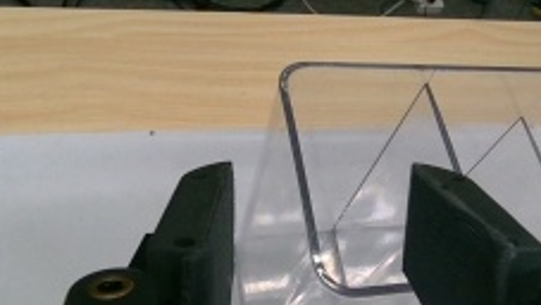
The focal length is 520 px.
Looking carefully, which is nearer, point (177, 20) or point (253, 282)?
point (253, 282)

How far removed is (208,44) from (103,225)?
0.434ft

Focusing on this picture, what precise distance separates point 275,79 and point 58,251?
14.8cm

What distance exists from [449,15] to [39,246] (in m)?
1.319

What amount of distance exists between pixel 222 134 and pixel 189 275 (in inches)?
6.65

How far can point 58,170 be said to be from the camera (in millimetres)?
217

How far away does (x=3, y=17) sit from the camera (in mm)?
285

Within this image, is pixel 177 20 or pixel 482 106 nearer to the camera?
pixel 482 106

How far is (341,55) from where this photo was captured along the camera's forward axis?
1.021 feet

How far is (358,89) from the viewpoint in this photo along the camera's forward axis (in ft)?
0.476

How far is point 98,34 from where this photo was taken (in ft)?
0.951

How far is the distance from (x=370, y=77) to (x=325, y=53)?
17.4 centimetres

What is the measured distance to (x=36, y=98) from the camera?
26.1 centimetres

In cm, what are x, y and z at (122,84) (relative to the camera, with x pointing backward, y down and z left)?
(-27.4, -3.5, 7.6)

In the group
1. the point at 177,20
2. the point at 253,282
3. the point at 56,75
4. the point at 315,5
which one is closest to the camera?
the point at 253,282

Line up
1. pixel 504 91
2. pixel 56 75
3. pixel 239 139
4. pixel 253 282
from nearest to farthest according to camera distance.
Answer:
pixel 504 91 < pixel 253 282 < pixel 239 139 < pixel 56 75

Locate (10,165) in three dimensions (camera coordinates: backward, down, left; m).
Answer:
(-0.215, 0.006, 0.106)

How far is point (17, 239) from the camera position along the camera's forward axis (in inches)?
7.82

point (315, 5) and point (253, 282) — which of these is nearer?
point (253, 282)

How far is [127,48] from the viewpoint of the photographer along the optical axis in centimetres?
28.8

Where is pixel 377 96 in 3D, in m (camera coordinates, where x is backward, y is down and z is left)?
(-0.150, -0.016, -0.031)

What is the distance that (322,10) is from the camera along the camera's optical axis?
1.272 metres
